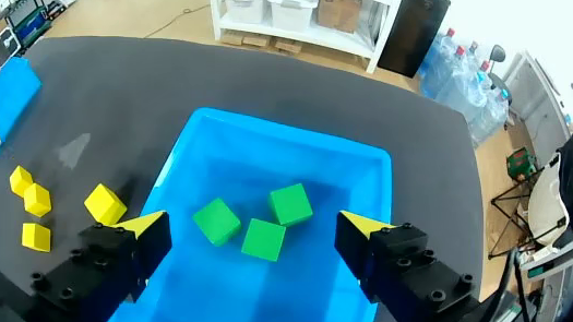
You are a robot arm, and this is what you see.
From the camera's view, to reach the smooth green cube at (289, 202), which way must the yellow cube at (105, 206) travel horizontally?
right
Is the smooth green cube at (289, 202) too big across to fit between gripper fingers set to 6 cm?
no
